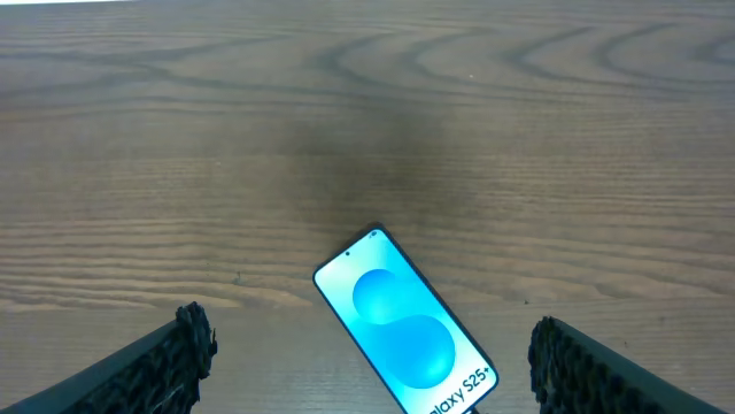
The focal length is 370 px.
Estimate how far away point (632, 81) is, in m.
0.378
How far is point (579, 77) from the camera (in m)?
0.381
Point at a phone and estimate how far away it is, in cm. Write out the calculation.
Pixel: (427, 358)
Endpoints: (367, 358), (441, 299)
Size in the image = sqrt((441 - 367)^2 + (358 - 299)^2) = 95 px
Real size ≈ 7.5 cm
Distance = focal length * real size / size in the image = 370 * 7.5 / 95 = 29.2 cm
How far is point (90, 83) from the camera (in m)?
0.398
